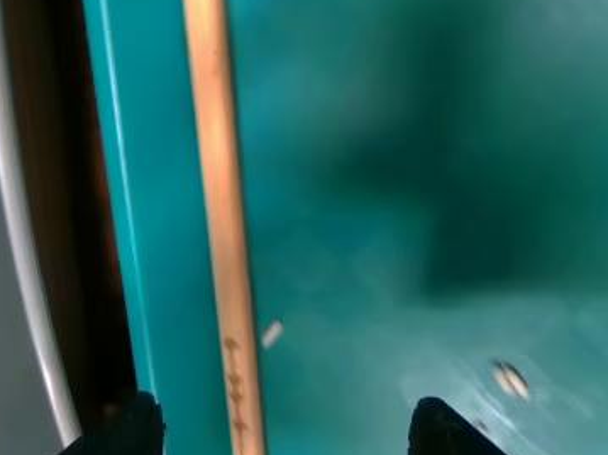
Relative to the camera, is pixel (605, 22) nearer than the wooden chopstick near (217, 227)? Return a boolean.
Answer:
True
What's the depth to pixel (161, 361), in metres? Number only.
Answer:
0.124
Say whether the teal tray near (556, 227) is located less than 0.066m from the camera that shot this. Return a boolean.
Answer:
False
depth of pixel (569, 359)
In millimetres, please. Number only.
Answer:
113
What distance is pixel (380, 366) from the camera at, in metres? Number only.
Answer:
0.124
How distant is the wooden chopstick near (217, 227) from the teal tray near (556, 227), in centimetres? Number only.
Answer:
6.9
